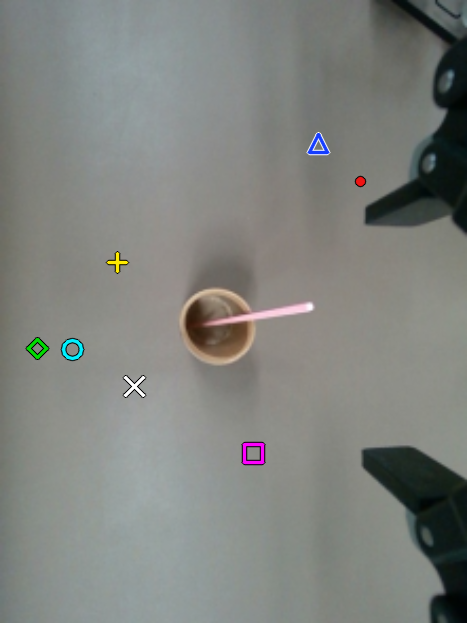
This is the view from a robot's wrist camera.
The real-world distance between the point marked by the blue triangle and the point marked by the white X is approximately 17 inches.
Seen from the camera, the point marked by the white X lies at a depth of 20 inches.
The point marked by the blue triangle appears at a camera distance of 21 inches.
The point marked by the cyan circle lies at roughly 20 inches from the camera.
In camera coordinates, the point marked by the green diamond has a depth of 19 inches.
